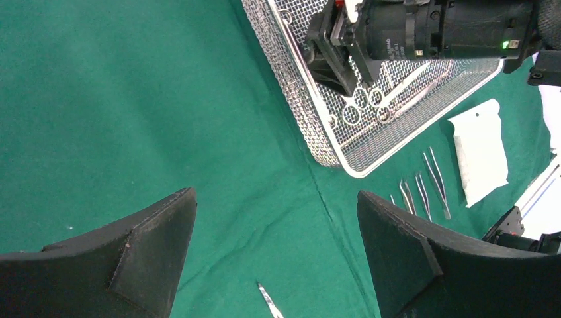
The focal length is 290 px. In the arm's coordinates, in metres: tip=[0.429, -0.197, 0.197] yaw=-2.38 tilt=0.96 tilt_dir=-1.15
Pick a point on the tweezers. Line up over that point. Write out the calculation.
Tweezers: pixel (438, 182)
Spot straight below the gripper: (206, 178)
Offset right in the image: about 0.388 m
Offset up in the image: about -0.015 m
Image right, in the arm's axes = (cos(yaw), sin(yaw)) = (cos(-2.38), sin(-2.38)) = (-0.724, -0.690)
Image up, in the arm's axes = (-sin(yaw), cos(yaw)) = (0.690, -0.724)
Move = offset right * image right + offset up * image up = 0.388 * (-0.724, -0.690) + (-0.015) * (0.690, -0.724) = (-0.291, -0.257) m
Target = tip + move = (0.429, -0.197) + (-0.291, -0.257) = (0.138, -0.454) m
Length of the move = sqrt((-0.291)^2 + (-0.257)^2) = 0.388 m
Lined up already (within 0.02 m)? 0.388 >= 0.02, so no
